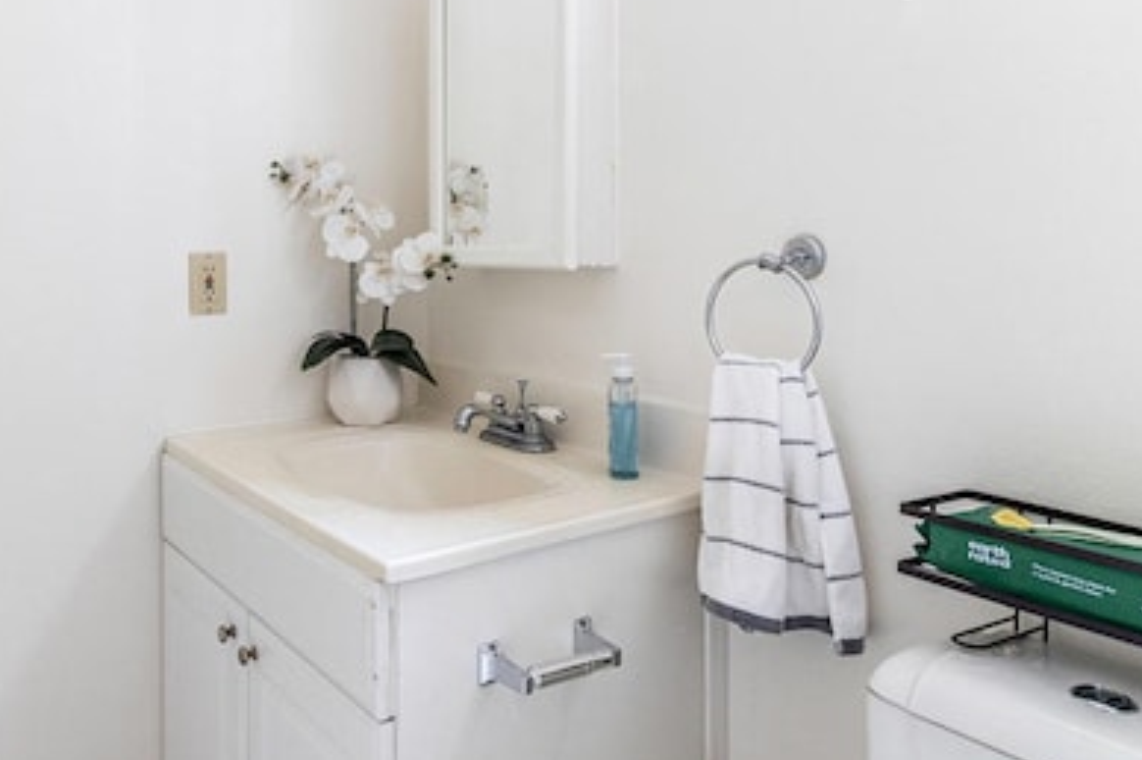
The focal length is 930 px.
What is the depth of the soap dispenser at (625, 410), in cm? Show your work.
Opposite edges: (623, 354), (623, 480)
Real size ≈ 18.7 cm
Size in the image = 480 - 354 = 126 px
Distance from the camera = focal length * real size / size in the image = 930 * 18.7 / 126 = 138.0 cm
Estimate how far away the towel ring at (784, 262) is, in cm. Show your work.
Opposite edges: (798, 233), (799, 370)
Real size ≈ 18.2 cm
Size in the image = sqrt((799 - 798)^2 + (370 - 233)^2) = 137 px
Distance from the camera = focal length * real size / size in the image = 930 * 18.2 / 137 = 123.5 cm
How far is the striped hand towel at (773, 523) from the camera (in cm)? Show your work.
Opposite edges: (782, 360), (782, 633)
Real size ≈ 33.9 cm
Size in the image = 633 - 360 = 273 px
Distance from the camera = focal length * real size / size in the image = 930 * 33.9 / 273 = 115.5 cm
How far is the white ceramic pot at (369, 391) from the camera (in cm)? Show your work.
Opposite edges: (325, 391), (404, 391)
Real size ≈ 15.4 cm
Size in the image = 404 - 325 = 79 px
Distance from the camera = focal length * real size / size in the image = 930 * 15.4 / 79 = 181.3 cm
